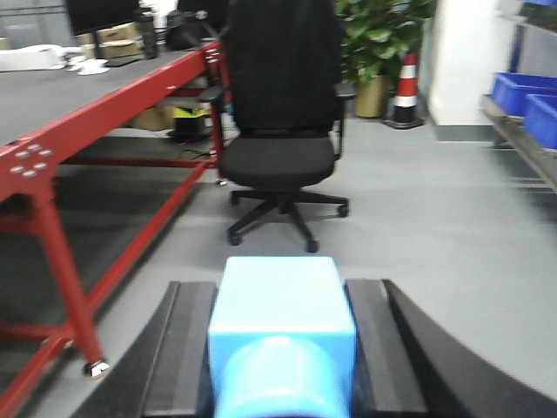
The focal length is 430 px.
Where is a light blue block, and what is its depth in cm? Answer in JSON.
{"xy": [283, 330], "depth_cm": 8.6}
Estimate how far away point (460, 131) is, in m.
2.80
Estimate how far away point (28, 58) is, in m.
1.83
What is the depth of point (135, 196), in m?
2.44
